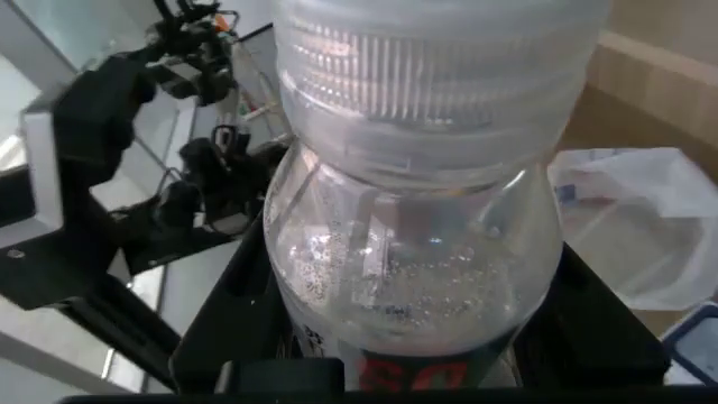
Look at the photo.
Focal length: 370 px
Compute the depth of the spot at (711, 366) in camera coordinates. [mm] Leave out the unit.
Answer:
419
Compute the depth of the spot at (79, 281) in camera coordinates. [mm] Leave out the unit.
Answer:
302
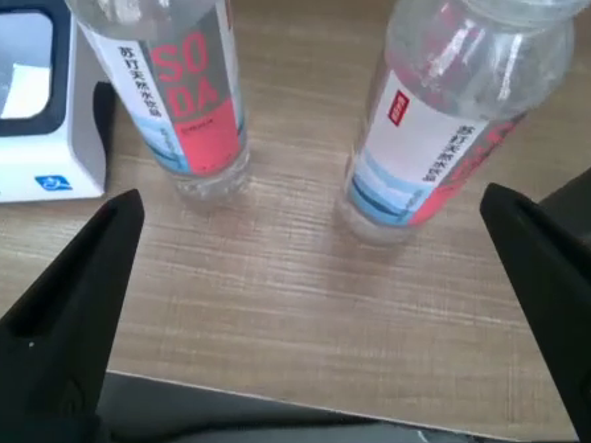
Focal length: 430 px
Compute the depth of the spot at (304, 134) in camera coordinates. [mm] Leave out the unit.
Answer:
307
Compute the depth of the spot at (62, 232) in camera coordinates. [mm] Leave out the unit.
Answer:
272
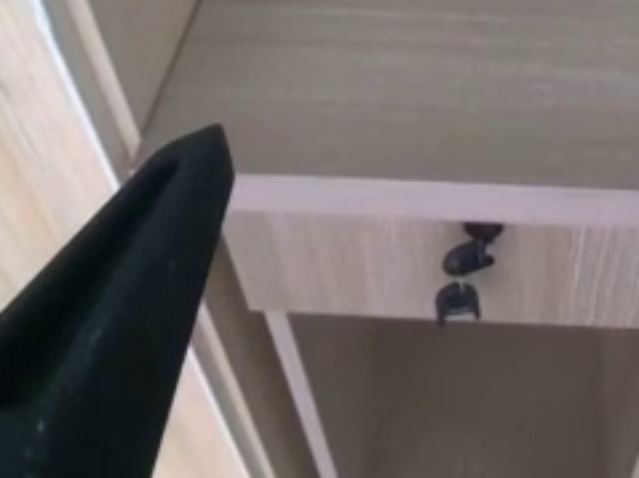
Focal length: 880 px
Compute the depth of the spot at (525, 388) in camera coordinates. [mm] Leave out the unit.
Answer:
952
Compute the depth of the spot at (81, 441) in camera coordinates. [mm] Leave out the unit.
Answer:
92
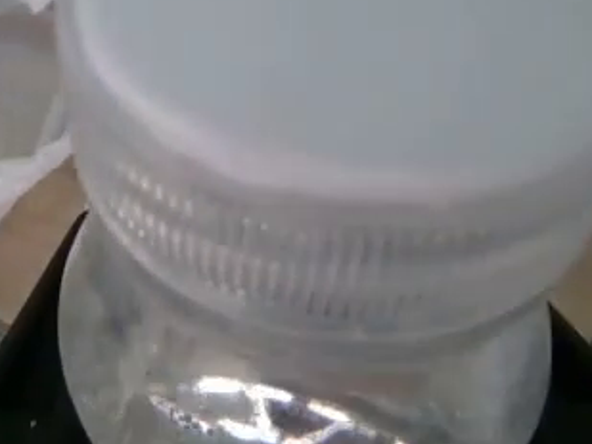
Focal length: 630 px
Compute the depth of the spot at (589, 310) in camera coordinates. [mm] Leave out the unit.
Answer:
506
Compute the depth of the spot at (10, 222) in camera coordinates. [mm] Leave out the unit.
Answer:
517
